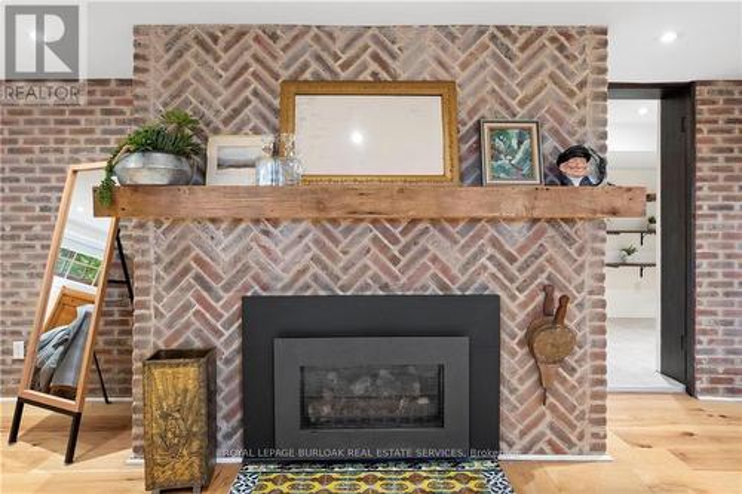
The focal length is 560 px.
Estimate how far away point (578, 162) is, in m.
2.605
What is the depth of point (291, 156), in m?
2.570
